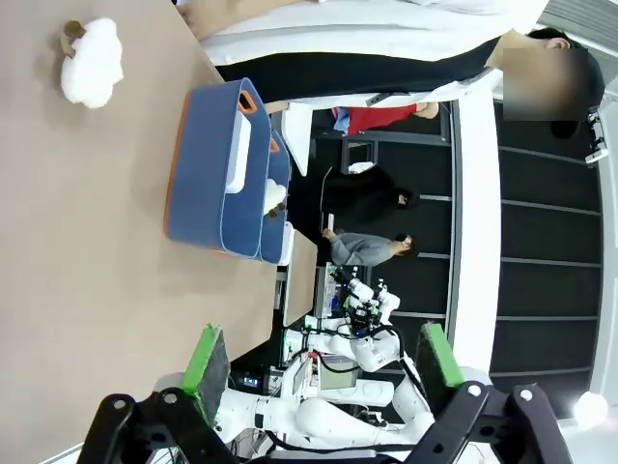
Operator: Depth check: which is nearer the camera, the spot at column 207, row 433 or the spot at column 329, row 443?
[A] the spot at column 207, row 433
[B] the spot at column 329, row 443
Robot: A
Operator: Next: the spot at column 523, row 228 or the spot at column 287, row 414, which is closer to the camera?
[A] the spot at column 287, row 414
[B] the spot at column 523, row 228
Robot: A
Operator: The spot at column 523, row 228 and the spot at column 207, row 433: distance?
[A] 6.78 meters
[B] 4.81 meters
Robot: B
Operator: Could you work out the distance between the spot at column 476, row 265 and the spot at column 287, row 414?
[A] 5.30 meters
[B] 3.72 meters
[C] 10.75 meters
[D] 7.55 meters
Robot: B
Operator: How far are the spot at column 567, row 387 and the spot at column 329, row 443 from each other?
[A] 1.03 meters
[B] 10.39 meters
[C] 2.23 meters
[D] 4.81 meters
Robot: D
Operator: Tell me the distance between the camera and the spot at column 567, row 387.
[A] 6.12 meters
[B] 3.67 meters
[C] 10.20 meters
[D] 17.02 meters
Robot: B
Operator: is the camera less than 3 meters away from the spot at column 476, row 265
[A] Yes
[B] No
Robot: B
